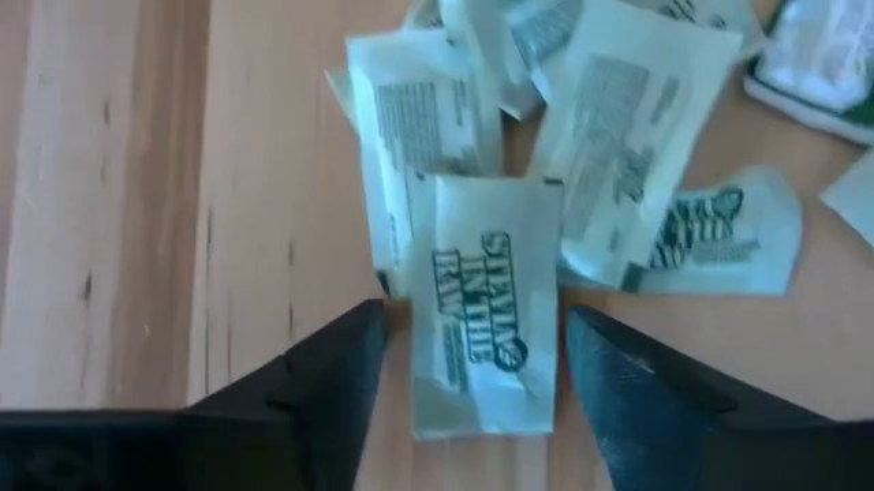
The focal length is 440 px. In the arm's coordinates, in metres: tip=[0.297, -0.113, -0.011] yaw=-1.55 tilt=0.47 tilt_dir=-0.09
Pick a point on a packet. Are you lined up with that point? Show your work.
Packet: at (486, 218)
Where the gripper would land: (481, 326)
Offset right in the picture ≈ 0.000 m
Offset up in the picture ≈ 0.025 m
Picture right, in the arm's axes = (cos(yaw), sin(yaw)) = (cos(-1.55), sin(-1.55)) = (0.021, -1.000)
Picture up, in the arm's axes = (-sin(yaw), cos(yaw)) = (1.000, 0.021)
Move = offset right × picture right + offset up × picture up = 0.000 × (0.021, -1.000) + 0.025 × (1.000, 0.021) = (0.025, 0.001) m
Target = tip + move = (0.297, -0.113) + (0.025, 0.001) = (0.322, -0.112) m
Distance to move = √(0.025² + 0.001²) = 0.025 m
Lined up (within 0.02 m)? 0.025 ≥ 0.02, so no
